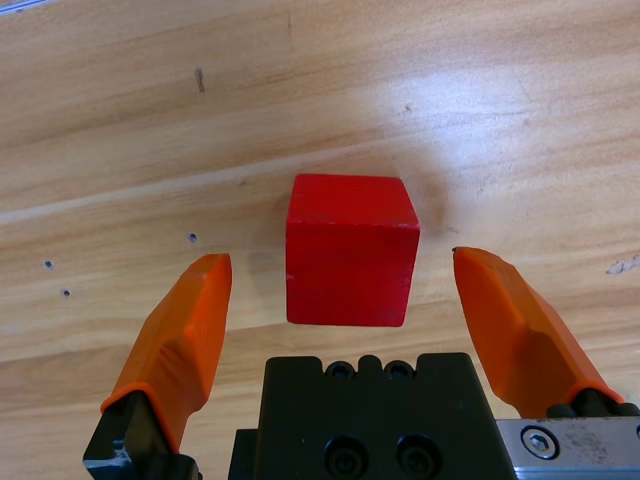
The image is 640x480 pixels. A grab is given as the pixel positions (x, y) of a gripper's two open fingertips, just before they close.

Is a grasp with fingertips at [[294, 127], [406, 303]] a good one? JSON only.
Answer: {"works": true}

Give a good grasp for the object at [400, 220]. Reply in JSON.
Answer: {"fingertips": [[263, 230], [426, 234]]}

